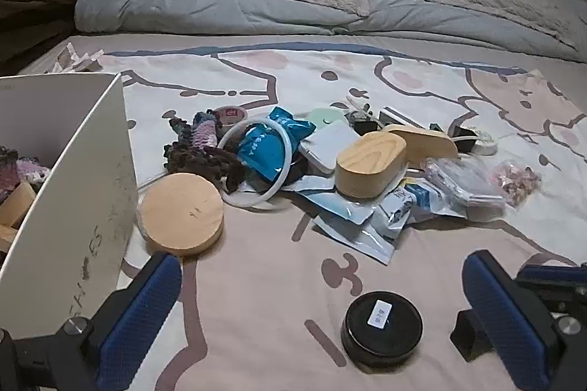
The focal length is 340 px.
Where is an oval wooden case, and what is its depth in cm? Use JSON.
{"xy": [366, 166], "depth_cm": 27.1}
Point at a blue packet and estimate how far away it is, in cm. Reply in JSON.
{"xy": [262, 151], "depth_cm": 29.3}
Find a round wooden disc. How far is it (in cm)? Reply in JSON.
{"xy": [183, 211], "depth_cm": 23.9}
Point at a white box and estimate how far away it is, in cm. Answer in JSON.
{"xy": [62, 265], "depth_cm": 12.0}
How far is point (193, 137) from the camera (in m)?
0.303
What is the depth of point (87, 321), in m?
0.065
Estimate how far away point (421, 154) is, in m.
0.339
